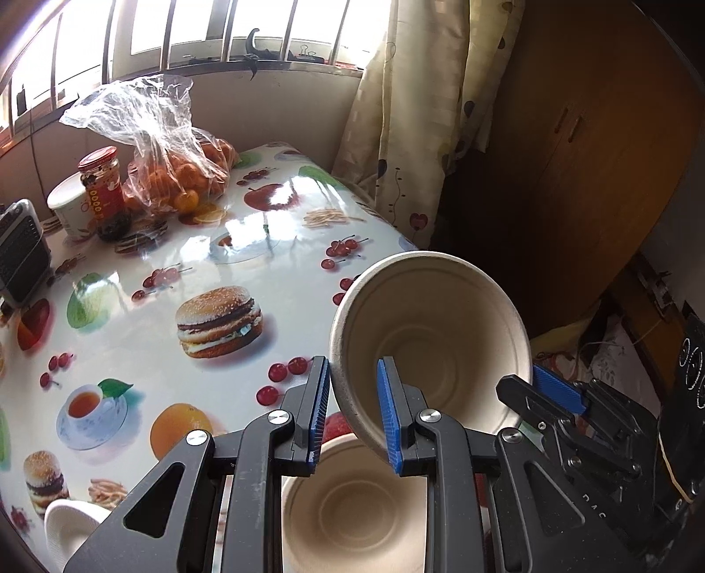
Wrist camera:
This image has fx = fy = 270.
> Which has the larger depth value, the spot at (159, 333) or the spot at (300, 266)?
spot at (300, 266)
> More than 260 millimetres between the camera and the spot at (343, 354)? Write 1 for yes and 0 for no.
0
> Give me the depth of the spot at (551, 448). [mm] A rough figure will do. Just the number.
89
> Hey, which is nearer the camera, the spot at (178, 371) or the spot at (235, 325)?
spot at (178, 371)
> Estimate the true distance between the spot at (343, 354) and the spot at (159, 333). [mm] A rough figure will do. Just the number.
220
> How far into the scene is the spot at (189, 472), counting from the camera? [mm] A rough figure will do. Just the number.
51
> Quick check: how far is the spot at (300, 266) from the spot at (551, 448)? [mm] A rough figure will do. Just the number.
312
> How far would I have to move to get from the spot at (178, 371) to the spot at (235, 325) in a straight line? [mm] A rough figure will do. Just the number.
78
